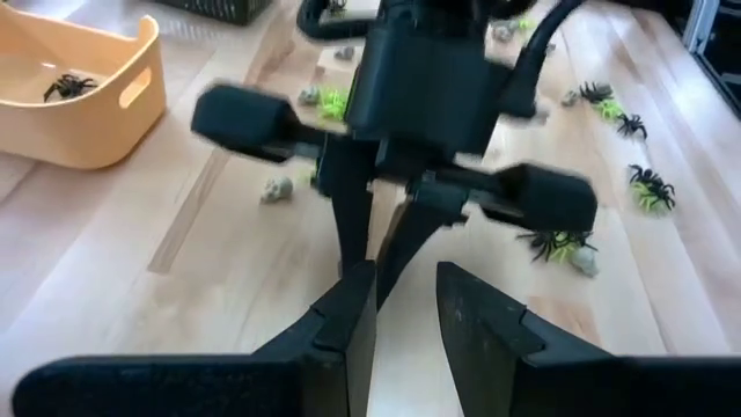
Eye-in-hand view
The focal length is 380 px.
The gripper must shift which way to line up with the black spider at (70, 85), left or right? left
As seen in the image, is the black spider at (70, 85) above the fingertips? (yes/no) yes
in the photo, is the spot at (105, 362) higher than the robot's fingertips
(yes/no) no
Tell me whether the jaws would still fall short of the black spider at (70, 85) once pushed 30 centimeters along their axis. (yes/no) no
